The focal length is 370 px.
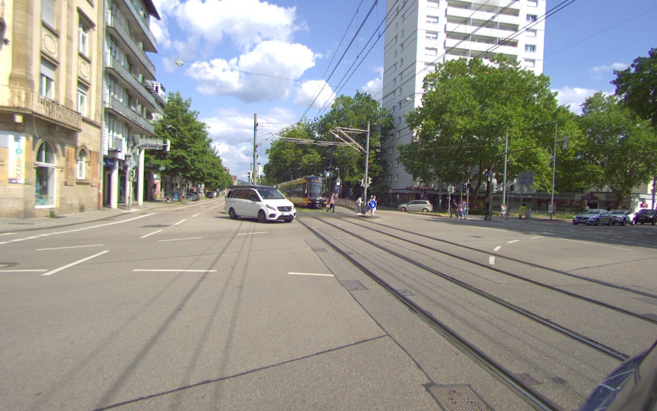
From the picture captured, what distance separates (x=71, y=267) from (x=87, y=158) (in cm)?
1924

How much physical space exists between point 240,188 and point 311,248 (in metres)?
12.0

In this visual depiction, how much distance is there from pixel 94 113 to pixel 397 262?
23683 mm

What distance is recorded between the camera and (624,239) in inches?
707

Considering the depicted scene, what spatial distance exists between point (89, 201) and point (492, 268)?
2426 centimetres

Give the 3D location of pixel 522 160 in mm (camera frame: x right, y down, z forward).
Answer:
(22916, -5127, 44714)

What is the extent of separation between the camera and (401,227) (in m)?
19.0

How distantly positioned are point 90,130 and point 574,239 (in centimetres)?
2726

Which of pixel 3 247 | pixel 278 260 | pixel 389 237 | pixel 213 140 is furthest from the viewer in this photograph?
pixel 213 140

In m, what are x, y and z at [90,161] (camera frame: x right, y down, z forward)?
(-15.27, -2.73, 23.13)

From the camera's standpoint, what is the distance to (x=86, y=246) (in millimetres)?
9847

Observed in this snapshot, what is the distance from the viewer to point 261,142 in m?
30.2

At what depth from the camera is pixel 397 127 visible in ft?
239

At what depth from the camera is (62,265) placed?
719 cm

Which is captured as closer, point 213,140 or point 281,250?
point 281,250

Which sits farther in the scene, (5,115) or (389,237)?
(5,115)

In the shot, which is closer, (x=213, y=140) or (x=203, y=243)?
(x=203, y=243)

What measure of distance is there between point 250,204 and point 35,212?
1021 cm

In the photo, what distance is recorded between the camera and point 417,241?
13.1 metres

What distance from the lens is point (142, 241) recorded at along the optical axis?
1106 centimetres

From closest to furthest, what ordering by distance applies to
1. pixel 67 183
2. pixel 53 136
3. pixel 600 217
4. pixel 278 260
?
1. pixel 278 260
2. pixel 53 136
3. pixel 67 183
4. pixel 600 217

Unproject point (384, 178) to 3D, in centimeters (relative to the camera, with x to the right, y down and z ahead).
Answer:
(1209, -560, 8023)

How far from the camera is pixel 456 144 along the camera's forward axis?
168ft
